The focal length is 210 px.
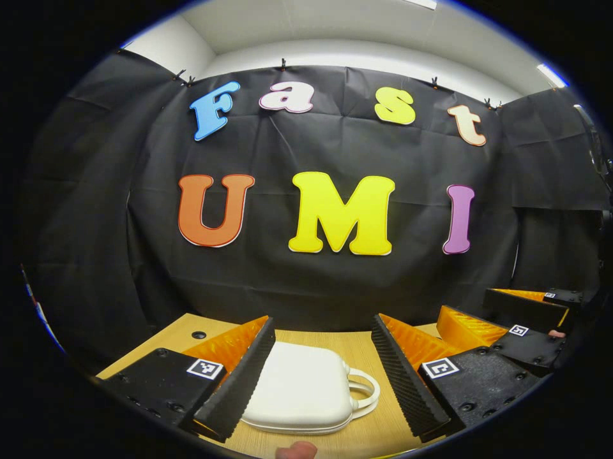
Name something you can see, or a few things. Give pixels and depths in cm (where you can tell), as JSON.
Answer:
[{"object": "white suitcase", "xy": [304, 389]}, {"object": "black cloth wall", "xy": [329, 287], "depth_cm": 62.0}]

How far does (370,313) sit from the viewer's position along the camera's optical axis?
2.046 ft

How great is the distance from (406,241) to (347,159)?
370 millimetres

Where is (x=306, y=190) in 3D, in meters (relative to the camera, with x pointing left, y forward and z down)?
(0.000, 0.626, -0.138)

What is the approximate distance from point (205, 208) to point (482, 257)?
1.094 meters

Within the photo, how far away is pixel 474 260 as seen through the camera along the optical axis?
594mm

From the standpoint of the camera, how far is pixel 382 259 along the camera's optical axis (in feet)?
2.015

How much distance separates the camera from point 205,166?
65.4cm

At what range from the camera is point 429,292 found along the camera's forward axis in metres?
0.611

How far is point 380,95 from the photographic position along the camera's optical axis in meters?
0.624

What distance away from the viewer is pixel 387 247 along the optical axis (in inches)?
24.11

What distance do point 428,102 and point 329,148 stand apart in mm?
579

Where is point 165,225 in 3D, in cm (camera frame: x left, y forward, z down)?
(54.5, 63.9, -2.0)

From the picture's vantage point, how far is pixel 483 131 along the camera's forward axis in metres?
0.589

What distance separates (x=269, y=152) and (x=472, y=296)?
1030 mm
